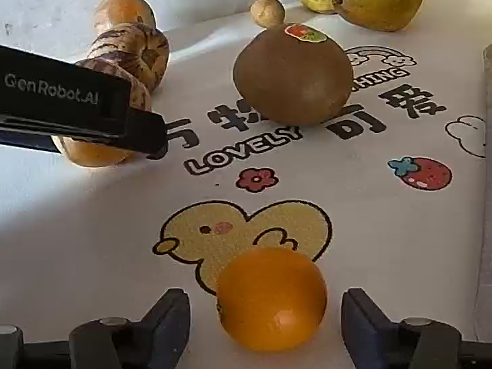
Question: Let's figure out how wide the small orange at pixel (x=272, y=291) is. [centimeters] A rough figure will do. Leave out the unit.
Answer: 3

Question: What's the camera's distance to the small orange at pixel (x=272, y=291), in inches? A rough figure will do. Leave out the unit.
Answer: 6

